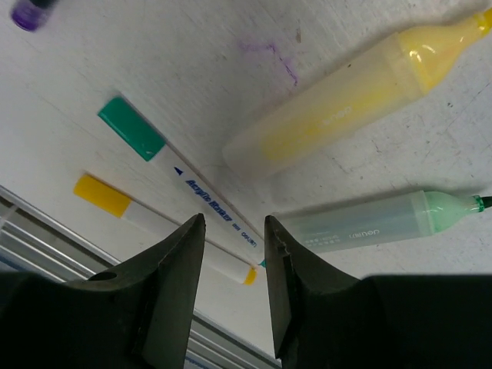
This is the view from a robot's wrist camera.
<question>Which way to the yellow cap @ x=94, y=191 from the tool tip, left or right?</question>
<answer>Left.</answer>
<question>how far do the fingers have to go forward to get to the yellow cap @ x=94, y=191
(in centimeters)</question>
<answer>2.5 centimeters.</answer>
